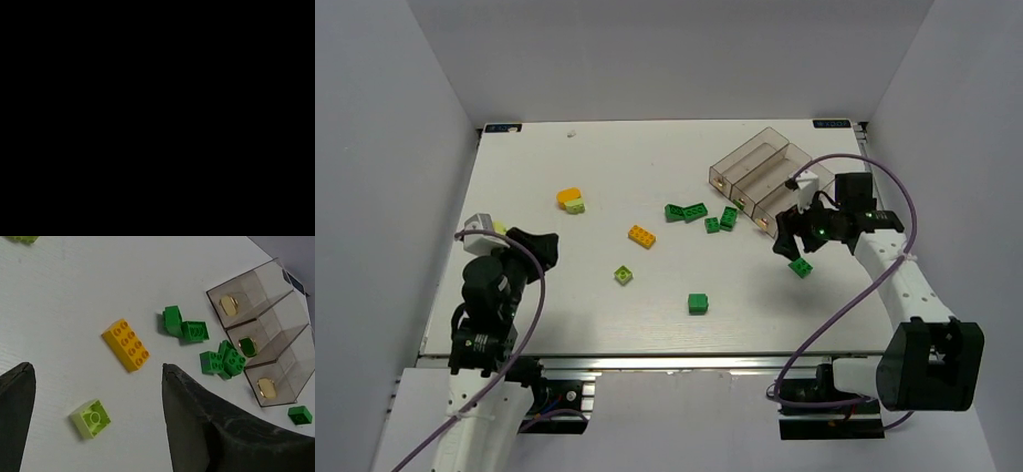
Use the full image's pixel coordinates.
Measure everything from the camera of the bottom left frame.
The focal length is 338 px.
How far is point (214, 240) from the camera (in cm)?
69.6
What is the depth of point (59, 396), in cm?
37.4
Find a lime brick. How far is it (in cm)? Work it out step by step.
Position in the image: (92, 418)
Endpoints: (75, 429), (105, 410)
Span in pixels = √((105 - 75)² + (429 - 410)²) = 36 px
Real span ≈ 3.9 cm
Distance = focal length × real span / span in pixels = 338 × 3.9 / 36 = 36.6 cm
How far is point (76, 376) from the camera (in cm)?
39.5
